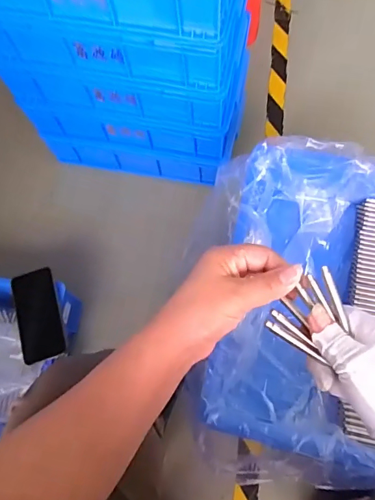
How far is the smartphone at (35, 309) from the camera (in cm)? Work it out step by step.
Edges: (30, 272), (45, 360)
True span across the line of sight ≈ 15.5 cm
Span in the image = √((45 - 30)² + (360 - 272)²) = 89 px
Focal length ≈ 440 px
Depth = focal length · true span / span in the image = 440 · 15.5 / 89 = 76.6 cm
